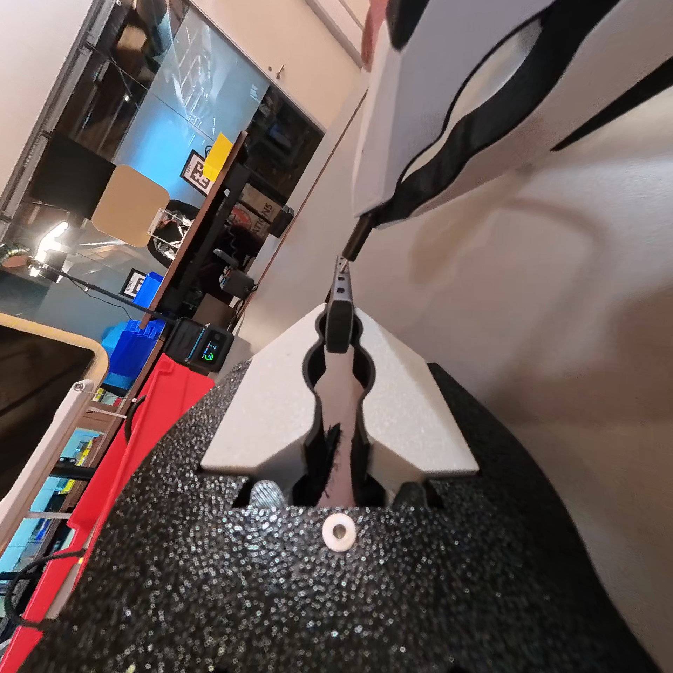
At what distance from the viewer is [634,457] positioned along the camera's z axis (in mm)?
81

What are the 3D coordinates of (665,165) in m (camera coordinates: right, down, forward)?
(0.122, -0.063, 0.105)

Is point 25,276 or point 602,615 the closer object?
point 602,615

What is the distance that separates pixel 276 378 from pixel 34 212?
174.74 inches

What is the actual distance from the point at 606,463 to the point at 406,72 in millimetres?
121

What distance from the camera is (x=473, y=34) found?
62 mm

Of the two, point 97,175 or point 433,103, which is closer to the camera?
point 433,103

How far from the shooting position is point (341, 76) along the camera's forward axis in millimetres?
3587

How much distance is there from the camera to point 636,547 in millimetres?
74

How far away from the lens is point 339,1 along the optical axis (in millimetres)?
3285

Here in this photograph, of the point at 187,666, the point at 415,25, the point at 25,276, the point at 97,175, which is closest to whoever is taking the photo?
the point at 187,666

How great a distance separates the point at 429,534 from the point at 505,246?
143 millimetres

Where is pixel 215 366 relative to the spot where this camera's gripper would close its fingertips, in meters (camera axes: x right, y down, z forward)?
(-0.209, 0.066, 0.333)

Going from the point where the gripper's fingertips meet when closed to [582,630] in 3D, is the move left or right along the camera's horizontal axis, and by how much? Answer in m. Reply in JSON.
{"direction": "right", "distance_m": 0.034}

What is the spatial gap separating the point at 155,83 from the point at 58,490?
5070mm

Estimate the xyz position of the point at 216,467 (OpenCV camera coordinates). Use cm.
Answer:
(-2.7, 3.0, 6.4)

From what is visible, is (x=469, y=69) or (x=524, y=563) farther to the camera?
(x=469, y=69)

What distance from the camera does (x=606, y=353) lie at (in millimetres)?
95

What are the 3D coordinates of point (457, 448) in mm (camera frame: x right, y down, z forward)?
(29, 27, 68)

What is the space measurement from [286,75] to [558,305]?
4.52 metres

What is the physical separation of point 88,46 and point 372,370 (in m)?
4.47

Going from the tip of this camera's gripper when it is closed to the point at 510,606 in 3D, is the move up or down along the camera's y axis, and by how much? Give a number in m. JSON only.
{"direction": "down", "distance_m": 0.055}

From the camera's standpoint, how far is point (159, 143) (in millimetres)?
3101

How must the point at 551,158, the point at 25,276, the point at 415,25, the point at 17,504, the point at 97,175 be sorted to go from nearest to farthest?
the point at 415,25, the point at 551,158, the point at 17,504, the point at 97,175, the point at 25,276

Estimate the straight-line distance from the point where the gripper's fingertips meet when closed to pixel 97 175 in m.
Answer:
1.72

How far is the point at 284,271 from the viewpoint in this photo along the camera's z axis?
0.44 meters

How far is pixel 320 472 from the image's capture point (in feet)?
0.58
